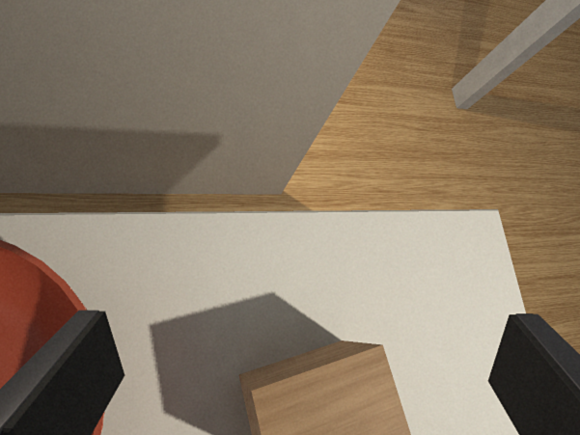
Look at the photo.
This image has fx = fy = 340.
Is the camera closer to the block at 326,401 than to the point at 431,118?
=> Yes
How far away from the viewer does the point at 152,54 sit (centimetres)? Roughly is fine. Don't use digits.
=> Fifty-two centimetres
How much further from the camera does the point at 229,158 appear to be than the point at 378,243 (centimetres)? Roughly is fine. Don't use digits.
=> Sixty-one centimetres
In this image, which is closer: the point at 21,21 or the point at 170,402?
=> The point at 170,402
